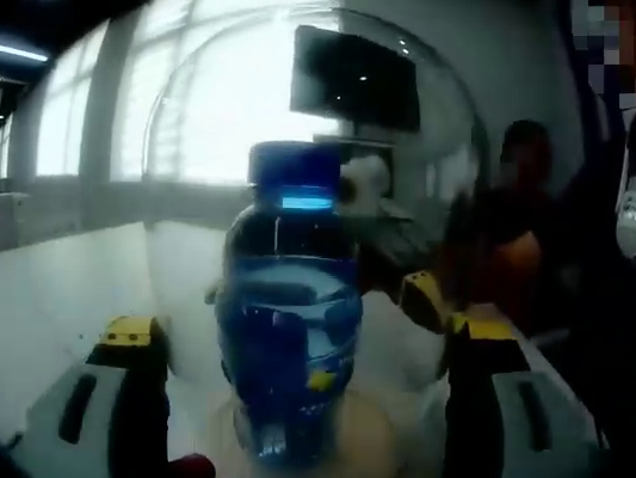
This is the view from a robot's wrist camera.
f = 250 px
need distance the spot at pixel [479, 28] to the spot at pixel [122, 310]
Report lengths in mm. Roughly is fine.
1894mm
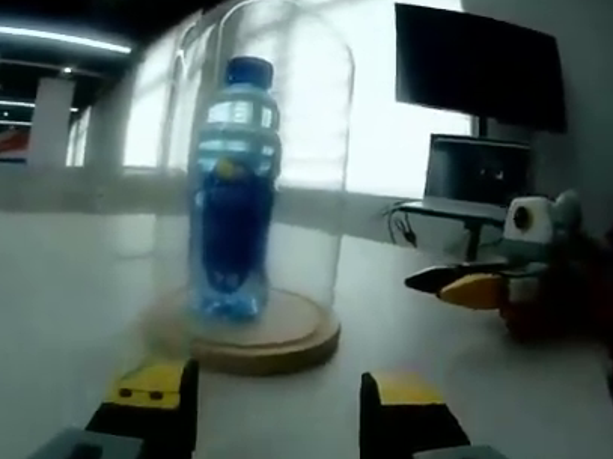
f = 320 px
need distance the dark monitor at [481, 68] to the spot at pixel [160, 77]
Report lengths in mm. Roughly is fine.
3693mm
